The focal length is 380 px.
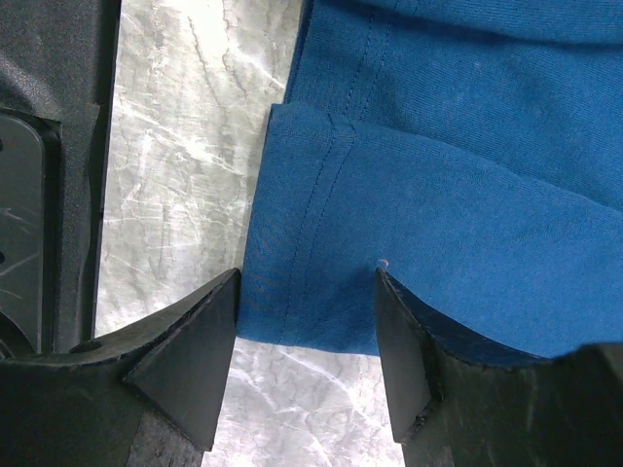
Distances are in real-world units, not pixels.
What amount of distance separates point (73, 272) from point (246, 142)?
8.4cm

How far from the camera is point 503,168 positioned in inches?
5.42

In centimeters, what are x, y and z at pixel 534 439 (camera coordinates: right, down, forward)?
(2.5, 2.4, 4.3)

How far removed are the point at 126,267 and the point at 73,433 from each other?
103 millimetres

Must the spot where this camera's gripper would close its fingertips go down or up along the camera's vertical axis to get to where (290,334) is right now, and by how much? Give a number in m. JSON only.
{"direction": "down", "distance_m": 0.024}

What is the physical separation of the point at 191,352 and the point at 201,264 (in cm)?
6.1

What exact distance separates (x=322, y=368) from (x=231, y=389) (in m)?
0.043

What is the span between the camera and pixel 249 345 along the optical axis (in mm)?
167

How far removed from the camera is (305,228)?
0.140 meters

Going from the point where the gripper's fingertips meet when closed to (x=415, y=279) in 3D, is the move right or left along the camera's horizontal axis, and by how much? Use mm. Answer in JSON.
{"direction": "right", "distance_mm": 44}

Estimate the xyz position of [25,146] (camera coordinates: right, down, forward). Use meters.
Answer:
(-0.095, -0.028, 0.123)

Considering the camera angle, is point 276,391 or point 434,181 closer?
point 434,181

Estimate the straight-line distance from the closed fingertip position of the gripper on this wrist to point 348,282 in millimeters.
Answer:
17

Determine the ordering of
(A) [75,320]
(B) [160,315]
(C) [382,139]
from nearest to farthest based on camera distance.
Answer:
(B) [160,315]
(C) [382,139]
(A) [75,320]

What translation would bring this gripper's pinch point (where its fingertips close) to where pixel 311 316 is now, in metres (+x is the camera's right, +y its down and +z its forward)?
(0.002, 0.016, 0.005)

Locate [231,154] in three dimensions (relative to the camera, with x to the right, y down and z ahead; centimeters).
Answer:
(-3.1, -2.7, 13.6)

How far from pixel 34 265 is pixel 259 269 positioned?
8.1cm

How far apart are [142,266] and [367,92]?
0.106m

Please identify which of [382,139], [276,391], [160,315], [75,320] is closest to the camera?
[160,315]

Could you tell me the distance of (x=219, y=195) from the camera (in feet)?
0.463

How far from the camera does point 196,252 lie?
14.9cm

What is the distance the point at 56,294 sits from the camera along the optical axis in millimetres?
148

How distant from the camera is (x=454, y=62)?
0.417 ft

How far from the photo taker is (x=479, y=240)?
0.149 metres

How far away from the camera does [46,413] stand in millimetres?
50

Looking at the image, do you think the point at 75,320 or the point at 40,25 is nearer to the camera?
the point at 40,25

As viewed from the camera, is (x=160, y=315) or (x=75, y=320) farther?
(x=75, y=320)
